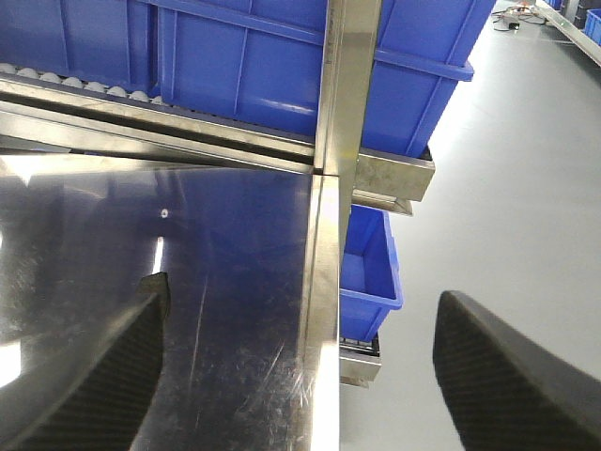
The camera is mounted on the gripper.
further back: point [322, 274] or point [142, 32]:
point [142, 32]
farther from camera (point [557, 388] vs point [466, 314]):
point [466, 314]
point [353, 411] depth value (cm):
120
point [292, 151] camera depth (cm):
74
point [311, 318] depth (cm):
49
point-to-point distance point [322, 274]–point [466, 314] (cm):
44
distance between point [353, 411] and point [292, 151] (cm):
78
